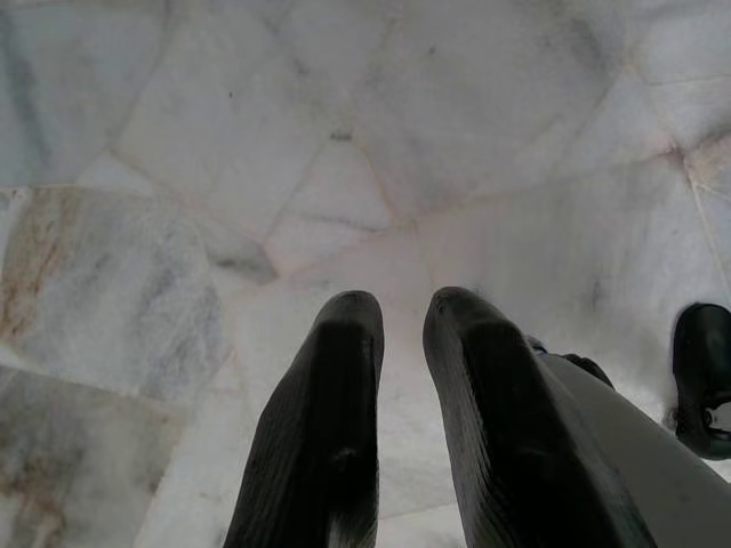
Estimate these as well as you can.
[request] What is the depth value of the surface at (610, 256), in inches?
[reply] 24.8 inches
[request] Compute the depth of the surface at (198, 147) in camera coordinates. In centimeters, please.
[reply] 74.8 centimeters
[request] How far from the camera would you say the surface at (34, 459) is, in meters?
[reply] 0.795 meters
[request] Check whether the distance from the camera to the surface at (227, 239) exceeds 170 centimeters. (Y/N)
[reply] N
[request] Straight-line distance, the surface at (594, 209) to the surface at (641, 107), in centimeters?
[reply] 15.3 centimeters
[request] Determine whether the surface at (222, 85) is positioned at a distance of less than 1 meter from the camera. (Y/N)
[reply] Y
